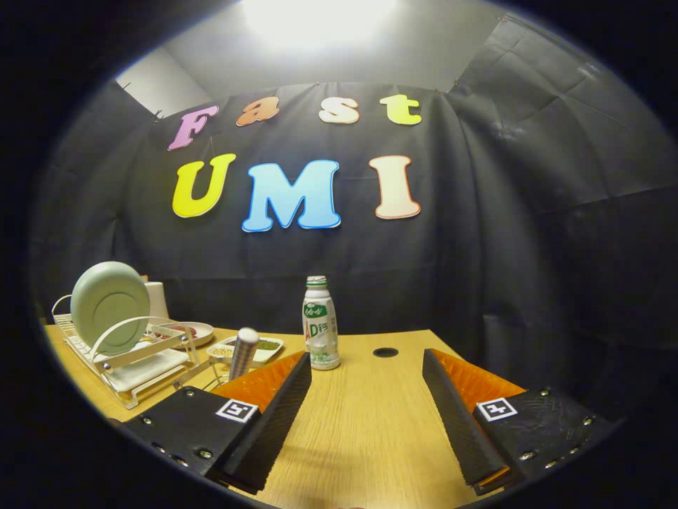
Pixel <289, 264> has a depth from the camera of 745 mm.
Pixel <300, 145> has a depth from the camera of 827 mm.
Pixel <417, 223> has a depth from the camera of 741 mm.
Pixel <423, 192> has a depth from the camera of 761 mm.
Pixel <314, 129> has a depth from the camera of 840 mm.
